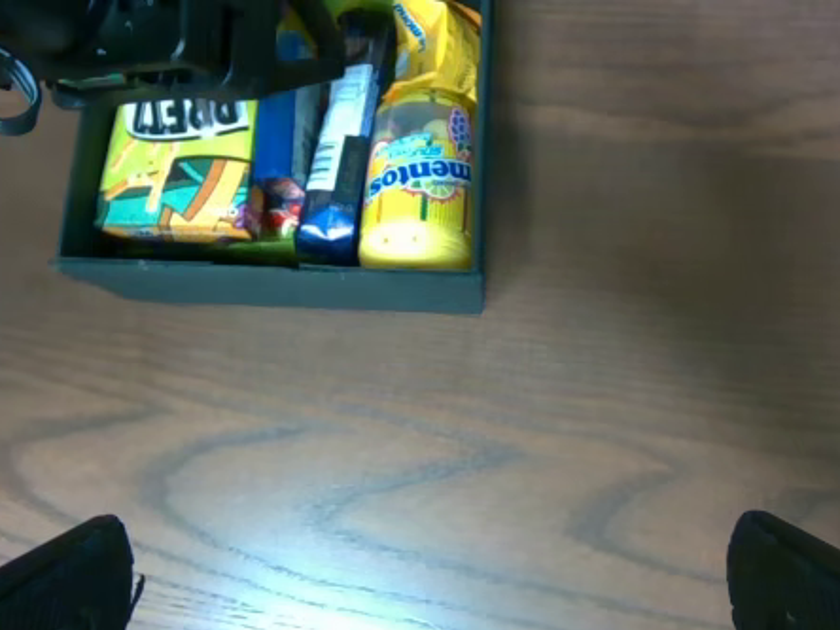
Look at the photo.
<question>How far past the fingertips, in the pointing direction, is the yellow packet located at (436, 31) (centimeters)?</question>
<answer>28 centimeters.</answer>
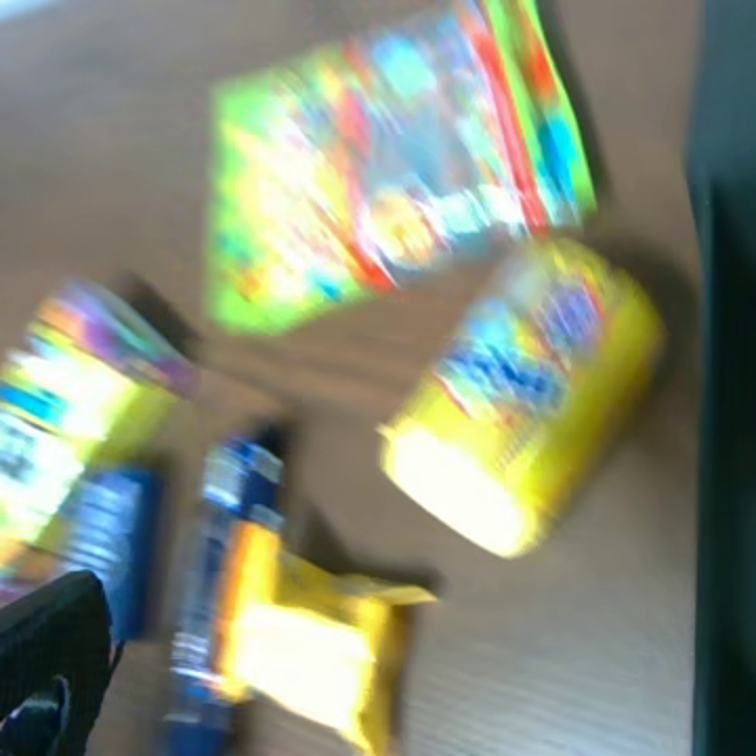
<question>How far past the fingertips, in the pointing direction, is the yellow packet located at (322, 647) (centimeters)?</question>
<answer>10 centimeters.</answer>
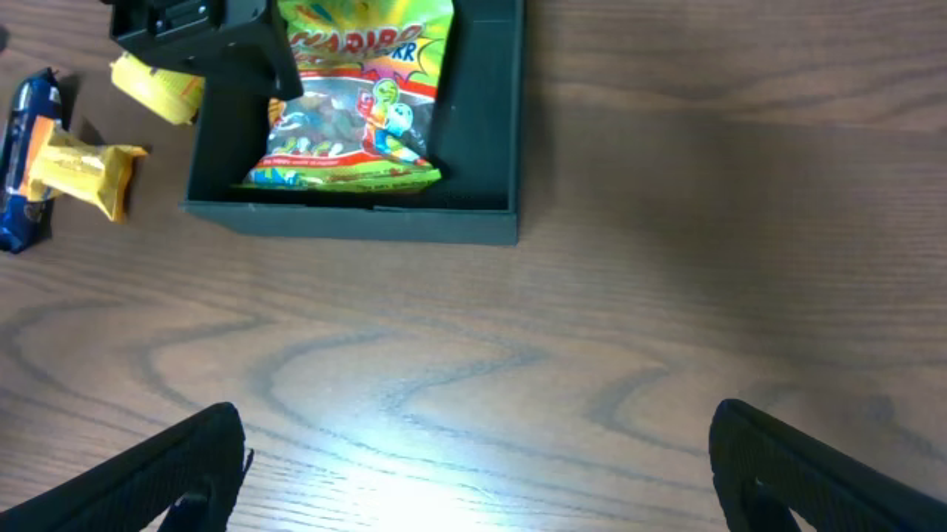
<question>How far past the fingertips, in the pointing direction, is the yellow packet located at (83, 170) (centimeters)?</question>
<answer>27 centimeters.</answer>
